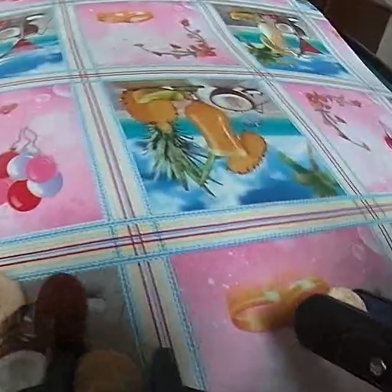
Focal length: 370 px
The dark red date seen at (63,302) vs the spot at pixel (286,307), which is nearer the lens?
The dark red date seen at (63,302)
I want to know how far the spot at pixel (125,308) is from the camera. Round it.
13 centimeters
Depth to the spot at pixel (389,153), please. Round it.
27 centimeters
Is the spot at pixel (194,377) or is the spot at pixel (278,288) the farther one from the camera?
The spot at pixel (278,288)
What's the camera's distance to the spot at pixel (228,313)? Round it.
14 centimeters
